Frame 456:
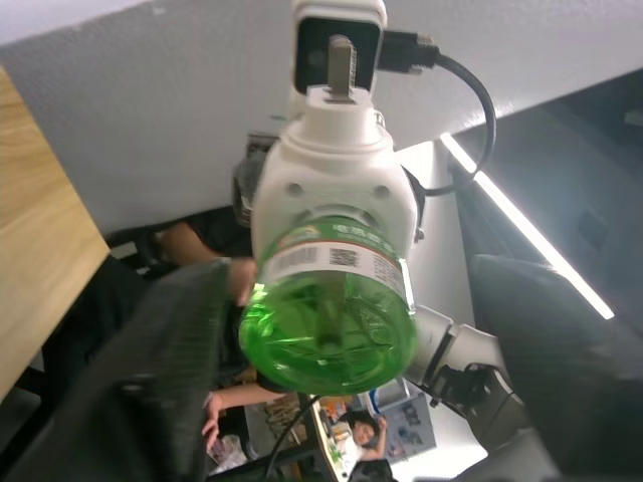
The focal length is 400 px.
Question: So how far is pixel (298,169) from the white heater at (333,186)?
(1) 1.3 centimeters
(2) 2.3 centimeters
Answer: (1)

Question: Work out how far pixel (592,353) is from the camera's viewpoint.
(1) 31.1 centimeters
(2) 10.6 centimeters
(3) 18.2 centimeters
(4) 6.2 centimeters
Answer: (4)

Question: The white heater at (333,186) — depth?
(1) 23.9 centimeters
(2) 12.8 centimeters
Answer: (2)

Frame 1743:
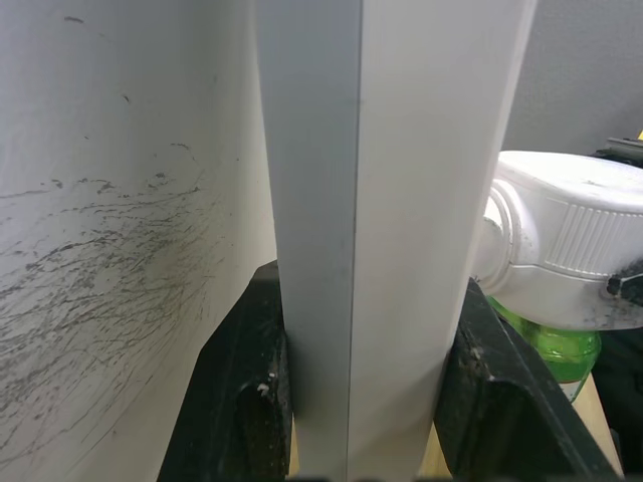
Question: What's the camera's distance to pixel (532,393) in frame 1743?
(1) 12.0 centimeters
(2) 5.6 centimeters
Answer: (2)

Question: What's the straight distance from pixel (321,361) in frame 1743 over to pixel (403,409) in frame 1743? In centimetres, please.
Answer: 1.8 centimeters

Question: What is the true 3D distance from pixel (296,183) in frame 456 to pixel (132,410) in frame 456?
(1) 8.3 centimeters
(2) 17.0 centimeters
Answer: (1)

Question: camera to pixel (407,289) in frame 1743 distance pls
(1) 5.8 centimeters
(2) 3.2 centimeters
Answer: (1)

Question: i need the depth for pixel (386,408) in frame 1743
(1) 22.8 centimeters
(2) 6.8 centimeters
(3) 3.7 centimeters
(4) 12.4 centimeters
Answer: (2)

